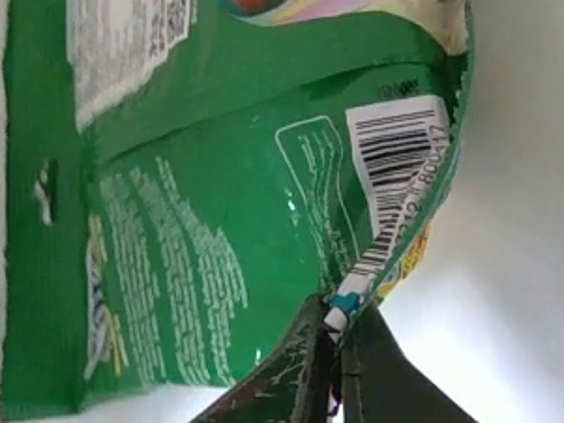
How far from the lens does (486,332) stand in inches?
6.24

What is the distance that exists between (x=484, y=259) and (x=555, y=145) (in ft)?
0.102

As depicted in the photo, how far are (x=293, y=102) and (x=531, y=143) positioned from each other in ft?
0.194

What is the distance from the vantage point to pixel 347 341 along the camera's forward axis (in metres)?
0.114

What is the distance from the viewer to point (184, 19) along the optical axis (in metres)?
0.220

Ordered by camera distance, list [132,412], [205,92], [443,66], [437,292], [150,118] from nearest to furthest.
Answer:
1. [443,66]
2. [437,292]
3. [205,92]
4. [150,118]
5. [132,412]

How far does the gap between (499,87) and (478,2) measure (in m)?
0.017

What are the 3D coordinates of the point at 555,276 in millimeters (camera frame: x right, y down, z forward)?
(55, 13, 142)

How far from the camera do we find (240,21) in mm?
195

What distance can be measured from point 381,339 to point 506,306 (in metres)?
0.050

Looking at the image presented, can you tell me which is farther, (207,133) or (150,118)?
(150,118)

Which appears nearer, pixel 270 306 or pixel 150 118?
pixel 270 306

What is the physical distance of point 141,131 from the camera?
24.6 cm

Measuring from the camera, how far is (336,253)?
161mm

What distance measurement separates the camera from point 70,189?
1.011ft

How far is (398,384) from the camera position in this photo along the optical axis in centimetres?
9.4

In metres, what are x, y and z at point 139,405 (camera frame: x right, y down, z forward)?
(-0.055, 0.076, 0.293)

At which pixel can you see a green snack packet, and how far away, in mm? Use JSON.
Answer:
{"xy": [233, 148], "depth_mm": 197}
